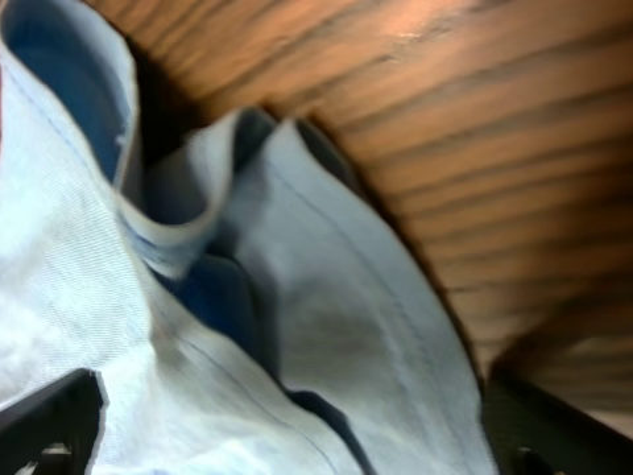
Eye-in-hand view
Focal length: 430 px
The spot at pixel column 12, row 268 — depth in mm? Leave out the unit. 141
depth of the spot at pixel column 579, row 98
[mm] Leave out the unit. 68
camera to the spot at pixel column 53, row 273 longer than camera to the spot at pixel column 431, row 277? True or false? True
